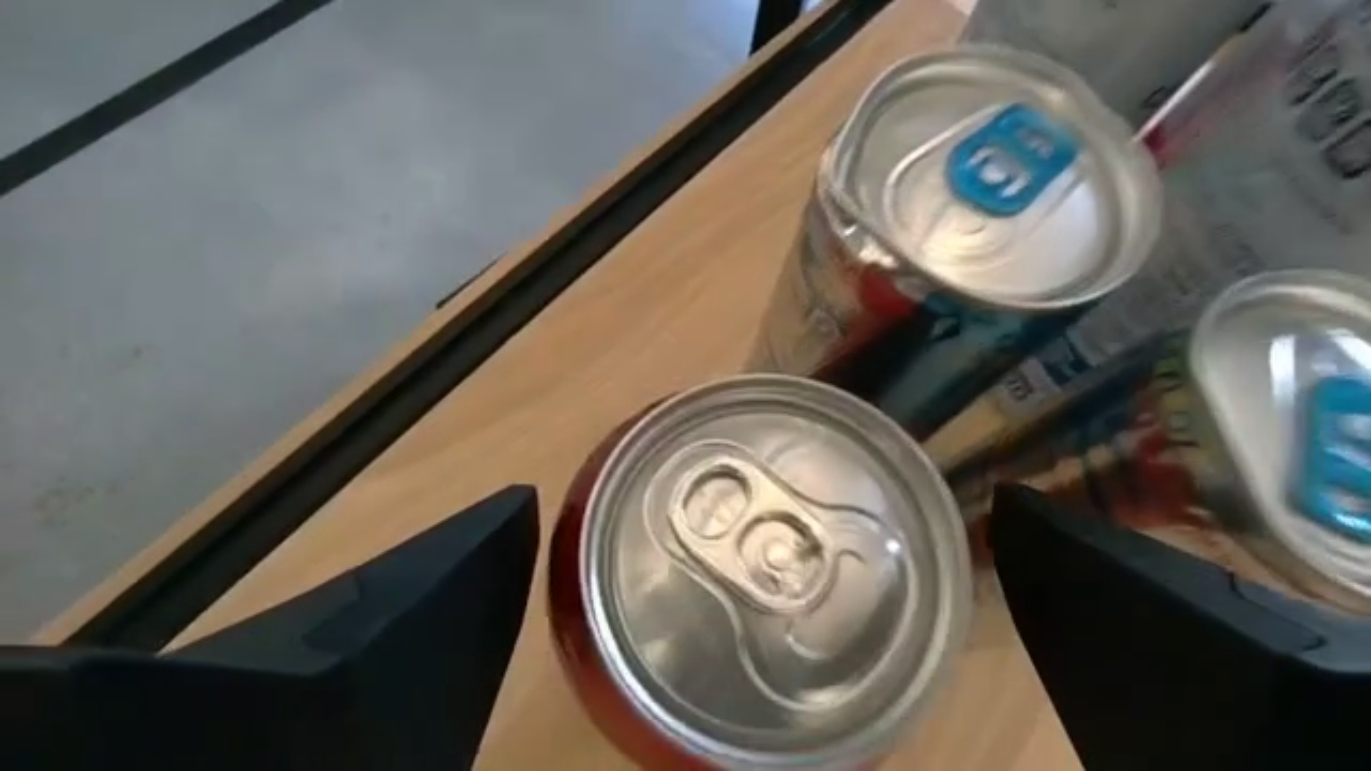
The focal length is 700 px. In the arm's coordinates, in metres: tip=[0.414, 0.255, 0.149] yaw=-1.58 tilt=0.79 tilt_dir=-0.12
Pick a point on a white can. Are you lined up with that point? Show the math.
White can: at (1136, 43)
Spot straight below the gripper: (755, 514)
Offset right in the picture ≈ 0.091 m
Offset up in the picture ≈ 0.109 m
Picture right, in the arm's axes = (cos(yaw), sin(yaw)) = (cos(-1.58), sin(-1.58)) = (-0.009, -1.000)
Picture up, in the arm's axes = (-sin(yaw), cos(yaw)) = (1.000, -0.009)
Move = offset right · picture right + offset up · picture up = 0.091 · (-0.009, -1.000) + 0.109 · (1.000, -0.009) = (0.108, -0.092) m
New position = tip + move = (0.414, 0.255) + (0.108, -0.092) = (0.522, 0.163) m
Length of the move = √(0.108² + (-0.092)²) = 0.142 m
Lined up (within 0.02 m)? 0.142 ≥ 0.02, so no
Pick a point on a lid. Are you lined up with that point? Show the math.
Lid: at (988, 172)
Spot straight below the gripper: (755, 514)
Offset right in the picture ≈ 0.037 m
Offset up in the picture ≈ 0.051 m
Picture right, in the arm's axes = (cos(yaw), sin(yaw)) = (cos(-1.58), sin(-1.58)) = (-0.009, -1.000)
Picture up, in the arm's axes = (-sin(yaw), cos(yaw)) = (1.000, -0.009)
Move = offset right · picture right + offset up · picture up = 0.037 · (-0.009, -1.000) + 0.051 · (1.000, -0.009) = (0.051, -0.037) m
New position = tip + move = (0.414, 0.255) + (0.051, -0.037) = (0.465, 0.218) m
Length of the move = √(0.051² + (-0.037)²) = 0.063 m
Lined up (within 0.02 m)? 0.063 ≥ 0.02, so no
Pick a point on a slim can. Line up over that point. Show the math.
Slim can: at (1202, 442)
Spot straight below the gripper: (755, 514)
Offset right in the picture ≈ 0.065 m
Offset up in the picture ≈ 0.008 m
Picture right, in the arm's axes = (cos(yaw), sin(yaw)) = (cos(-1.58), sin(-1.58)) = (-0.009, -1.000)
Picture up, in the arm's axes = (-sin(yaw), cos(yaw)) = (1.000, -0.009)
Move = offset right · picture right + offset up · picture up = 0.065 · (-0.009, -1.000) + 0.008 · (1.000, -0.009) = (0.007, -0.065) m
New position = tip + move = (0.414, 0.255) + (0.007, -0.065) = (0.421, 0.190) m
Length of the move = √(0.007² + (-0.065)²) = 0.065 m
Already lined up (within 0.02 m)? 0.065 ≥ 0.02, so no
